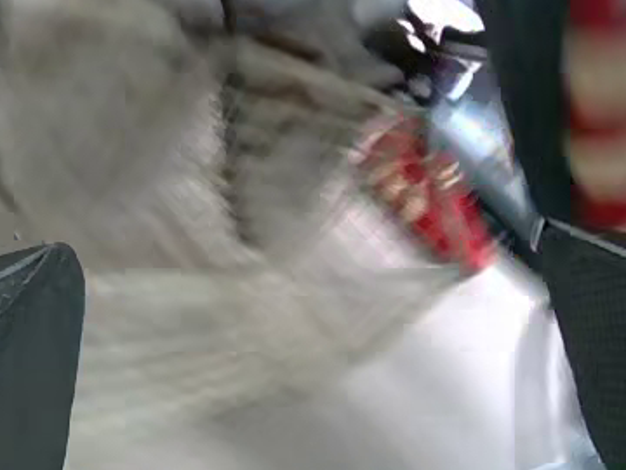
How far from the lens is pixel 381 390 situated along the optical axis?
406 mm

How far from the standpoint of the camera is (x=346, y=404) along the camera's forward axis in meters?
0.37

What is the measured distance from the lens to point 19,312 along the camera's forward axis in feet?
0.23

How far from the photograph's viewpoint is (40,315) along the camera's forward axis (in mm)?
79

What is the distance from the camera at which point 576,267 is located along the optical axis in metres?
0.10
